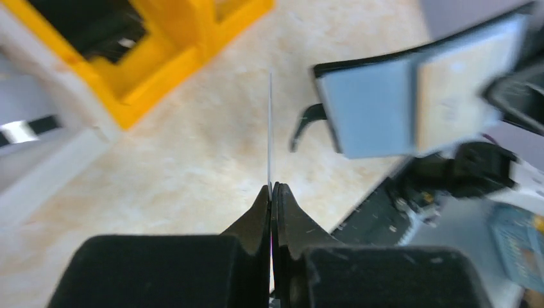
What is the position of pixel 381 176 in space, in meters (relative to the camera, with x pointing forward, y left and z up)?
(0.492, -0.186, -0.040)

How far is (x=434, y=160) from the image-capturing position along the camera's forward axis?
0.52m

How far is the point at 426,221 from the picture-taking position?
55.0 cm

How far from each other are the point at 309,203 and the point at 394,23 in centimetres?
41.2

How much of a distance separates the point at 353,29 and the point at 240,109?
0.28 meters

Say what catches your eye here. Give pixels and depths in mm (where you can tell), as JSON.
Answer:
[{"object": "card", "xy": [270, 128]}, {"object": "holder", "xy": [410, 102], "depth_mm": 209}]

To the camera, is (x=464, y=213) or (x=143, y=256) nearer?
(x=143, y=256)

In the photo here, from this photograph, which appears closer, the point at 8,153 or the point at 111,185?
the point at 8,153

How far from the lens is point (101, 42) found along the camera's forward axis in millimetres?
259

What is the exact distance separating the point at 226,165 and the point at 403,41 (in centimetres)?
46.6

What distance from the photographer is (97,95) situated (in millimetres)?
201

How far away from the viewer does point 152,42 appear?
11.39 inches

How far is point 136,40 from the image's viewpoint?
10.99 inches

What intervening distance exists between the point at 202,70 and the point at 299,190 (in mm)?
200

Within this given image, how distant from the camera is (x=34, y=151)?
0.755ft

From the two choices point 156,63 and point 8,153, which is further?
point 156,63

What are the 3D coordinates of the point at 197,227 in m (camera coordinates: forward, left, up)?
(0.306, 0.088, -0.081)

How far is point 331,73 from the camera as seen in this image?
8.36 inches
